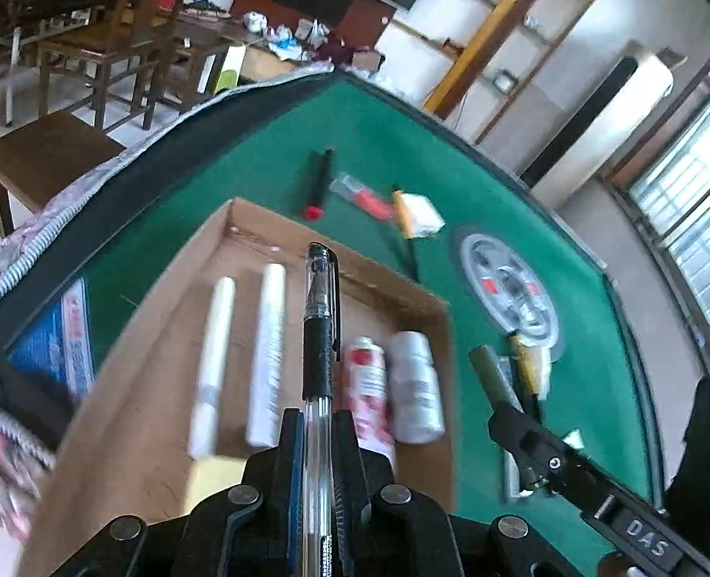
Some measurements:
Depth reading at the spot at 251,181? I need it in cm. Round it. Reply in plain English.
The camera sees the spot at 251,181 at a depth of 36 cm.

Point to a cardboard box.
171,323

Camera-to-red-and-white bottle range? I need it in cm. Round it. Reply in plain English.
From where the picture was taken, the red-and-white bottle is about 25 cm away.

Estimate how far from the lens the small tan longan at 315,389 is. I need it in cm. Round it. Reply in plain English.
I can't tell, because I don't see any small tan longan.

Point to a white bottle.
414,385

